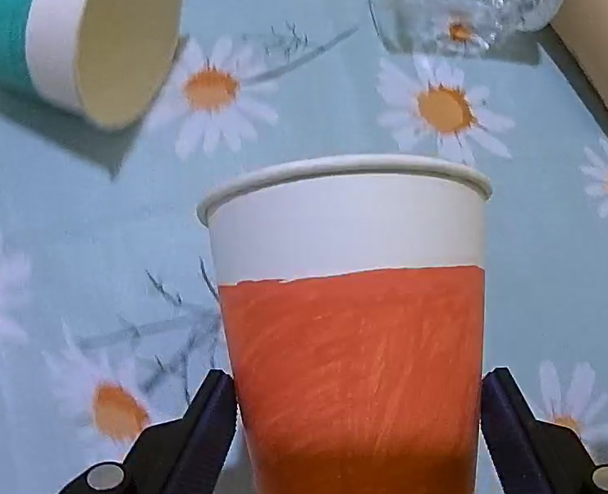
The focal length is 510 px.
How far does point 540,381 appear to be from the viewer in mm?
188

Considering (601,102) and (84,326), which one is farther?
(601,102)

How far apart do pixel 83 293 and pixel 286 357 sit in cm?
11.0

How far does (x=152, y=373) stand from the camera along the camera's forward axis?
0.172m

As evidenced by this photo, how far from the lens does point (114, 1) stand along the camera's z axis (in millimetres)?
149

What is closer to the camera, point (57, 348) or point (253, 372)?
point (253, 372)

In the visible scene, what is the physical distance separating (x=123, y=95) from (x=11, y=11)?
56 millimetres

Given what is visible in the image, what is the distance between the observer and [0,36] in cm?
14.9

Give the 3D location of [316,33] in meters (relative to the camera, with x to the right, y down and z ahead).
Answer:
(0.004, -0.100, 0.224)

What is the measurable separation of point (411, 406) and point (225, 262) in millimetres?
50

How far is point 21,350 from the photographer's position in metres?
0.168

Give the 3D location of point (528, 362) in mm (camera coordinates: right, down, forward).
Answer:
(91, 47, 189)

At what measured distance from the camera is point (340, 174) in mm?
98

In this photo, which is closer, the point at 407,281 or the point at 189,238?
the point at 407,281

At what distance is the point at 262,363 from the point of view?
10.4 centimetres

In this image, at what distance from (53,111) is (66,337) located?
9.7 centimetres

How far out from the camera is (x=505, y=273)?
0.656 ft

